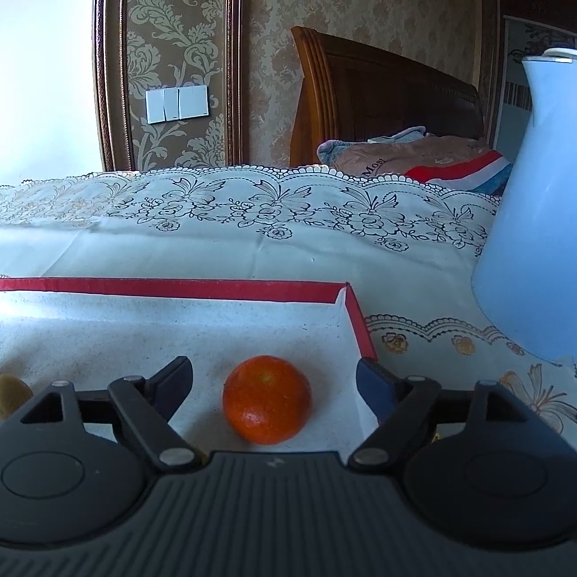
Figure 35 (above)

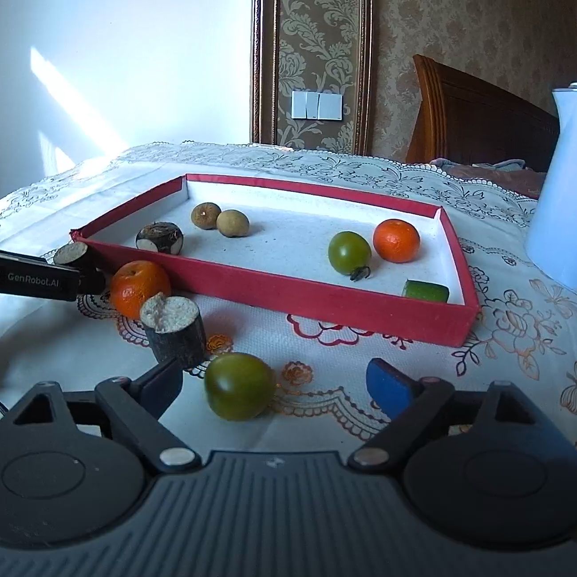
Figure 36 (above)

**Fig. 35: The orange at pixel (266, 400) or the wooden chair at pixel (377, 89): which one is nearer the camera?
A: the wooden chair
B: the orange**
B

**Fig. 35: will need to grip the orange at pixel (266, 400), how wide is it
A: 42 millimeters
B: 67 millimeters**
A

